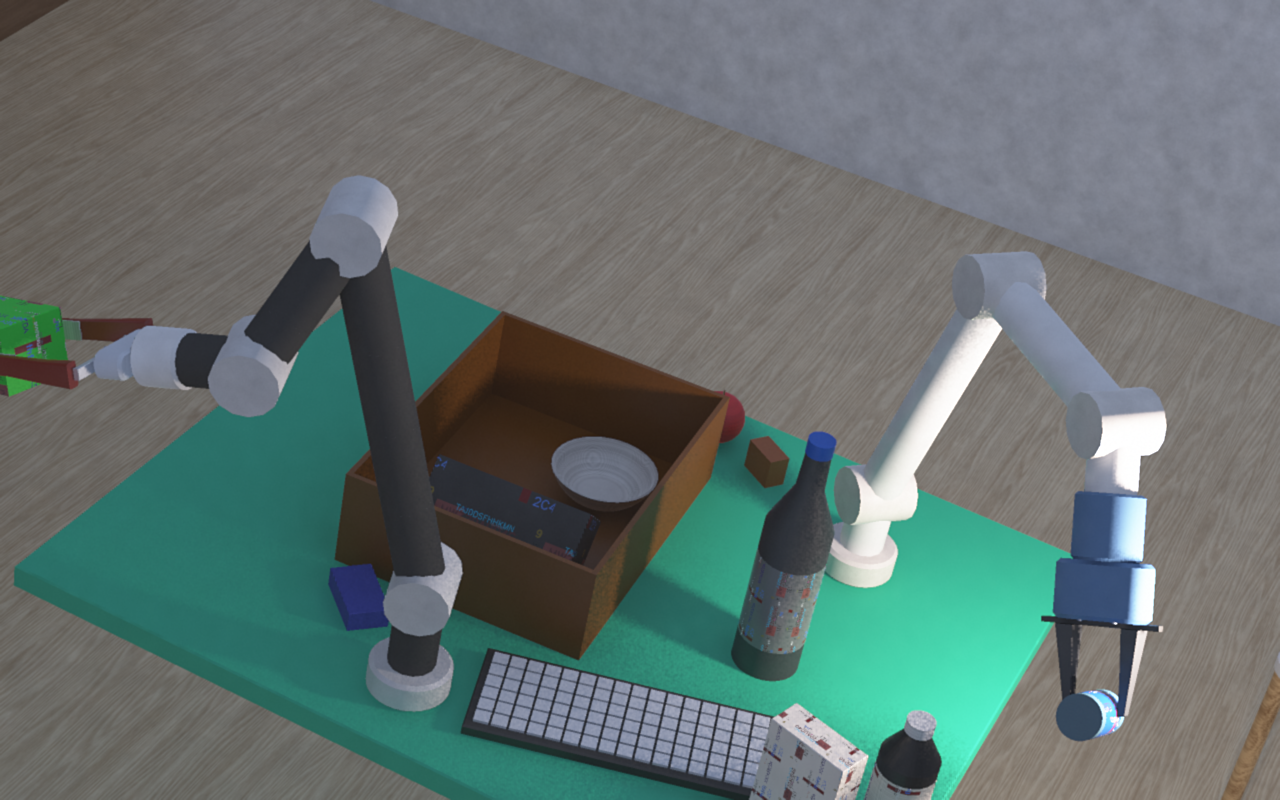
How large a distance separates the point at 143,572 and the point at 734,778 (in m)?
0.677

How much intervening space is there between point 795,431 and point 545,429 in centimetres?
180.9

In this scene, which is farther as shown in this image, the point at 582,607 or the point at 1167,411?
the point at 1167,411

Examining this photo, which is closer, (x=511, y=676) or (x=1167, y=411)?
(x=511, y=676)

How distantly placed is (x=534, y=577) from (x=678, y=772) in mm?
267

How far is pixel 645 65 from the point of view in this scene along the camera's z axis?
226.87 inches

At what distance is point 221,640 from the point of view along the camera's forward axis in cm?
262.1

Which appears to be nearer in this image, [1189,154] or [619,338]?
[619,338]

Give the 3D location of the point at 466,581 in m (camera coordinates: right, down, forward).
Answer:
(-0.188, 0.197, 2.701)

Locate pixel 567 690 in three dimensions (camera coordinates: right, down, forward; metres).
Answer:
(-0.076, 0.306, 2.625)

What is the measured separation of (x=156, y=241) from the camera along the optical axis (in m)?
4.948

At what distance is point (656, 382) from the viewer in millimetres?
2968

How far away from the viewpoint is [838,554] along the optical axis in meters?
2.872

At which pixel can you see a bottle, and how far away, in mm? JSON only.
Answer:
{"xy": [1088, 715], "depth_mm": 2391}

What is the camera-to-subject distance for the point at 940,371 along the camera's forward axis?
2.654 m

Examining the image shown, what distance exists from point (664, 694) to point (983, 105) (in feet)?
10.089

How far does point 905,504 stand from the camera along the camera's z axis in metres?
2.839

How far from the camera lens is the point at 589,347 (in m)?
2.981
